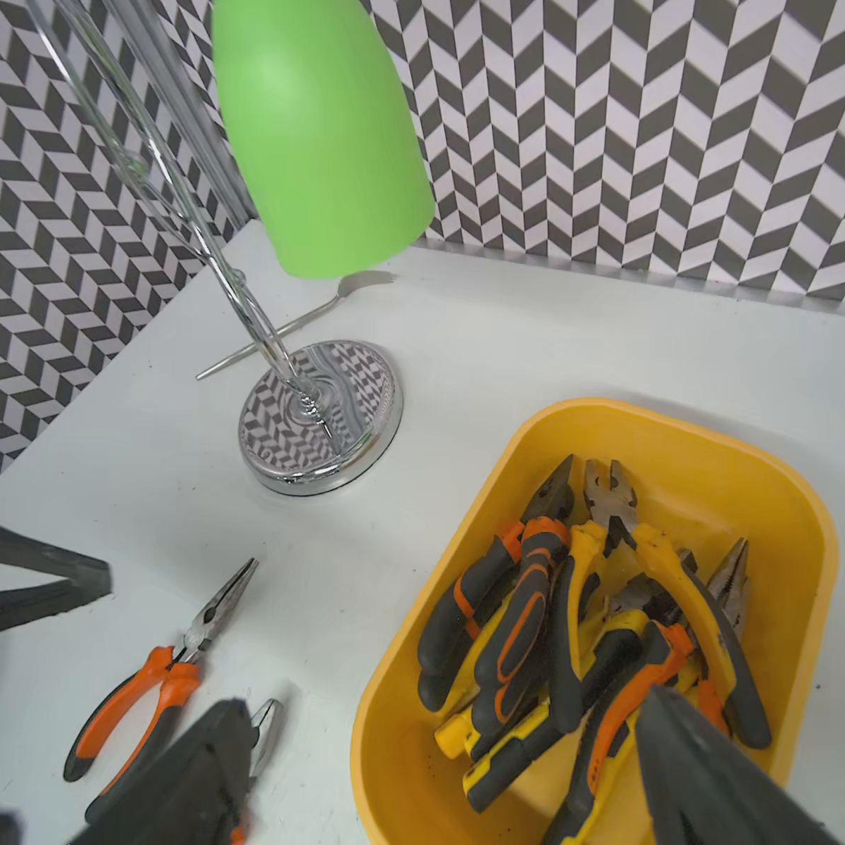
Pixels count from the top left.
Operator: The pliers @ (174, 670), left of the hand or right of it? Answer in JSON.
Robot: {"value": "left"}
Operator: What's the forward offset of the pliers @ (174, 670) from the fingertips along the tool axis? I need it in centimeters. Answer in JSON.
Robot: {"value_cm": 15.4}
